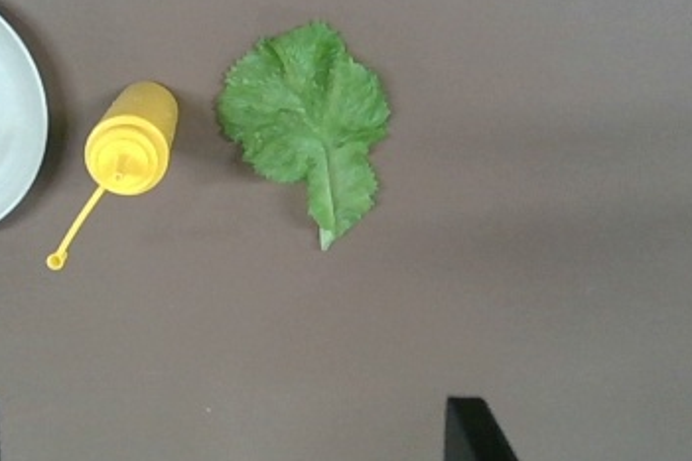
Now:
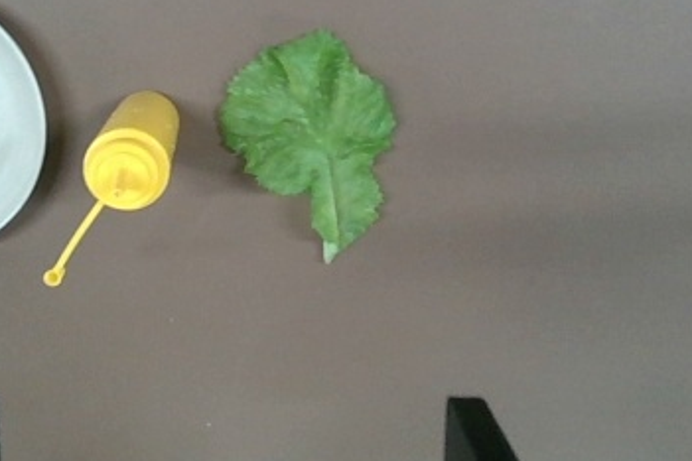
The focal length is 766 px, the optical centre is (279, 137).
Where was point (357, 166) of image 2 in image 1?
[353, 154]
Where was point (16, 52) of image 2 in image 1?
[19, 43]
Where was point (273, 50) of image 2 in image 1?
[269, 41]
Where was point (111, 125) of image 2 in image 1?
[111, 112]
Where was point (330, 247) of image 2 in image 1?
[326, 234]
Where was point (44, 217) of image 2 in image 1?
[46, 204]
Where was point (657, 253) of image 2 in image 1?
[647, 239]
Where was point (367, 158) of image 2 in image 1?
[362, 147]
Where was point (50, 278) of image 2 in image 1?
[52, 262]
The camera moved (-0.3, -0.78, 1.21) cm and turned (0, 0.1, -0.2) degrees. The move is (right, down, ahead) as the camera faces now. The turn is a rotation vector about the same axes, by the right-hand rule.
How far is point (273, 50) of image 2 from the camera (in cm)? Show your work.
Match in image 1: (269, 41)
Lens distortion: small
Without the rotation = (269, 41) rotated by (0, -0.1, 0.2) degrees = (268, 41)
Disparity in y = 41 - 50 = -9 px, too small to triangulate
Depth ≈ 53.3 cm
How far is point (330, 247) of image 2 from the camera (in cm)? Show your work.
Match in image 1: (326, 234)
Lens distortion: small
Without the rotation = (326, 234) rotated by (0, -0.1, 0.2) degrees = (324, 234)
Disparity in y = 234 - 247 = -13 px
Pixels from centre = 234 - 137 = 97 px
Depth = (focal length · move down - pixels from centre · move ahead) / disparity = (766 · (-0.78) - 97 · 1.21) / (-13) = (-597.48 - 117.37) / (-13) = -714.85 / (-13) = 55.0 cm
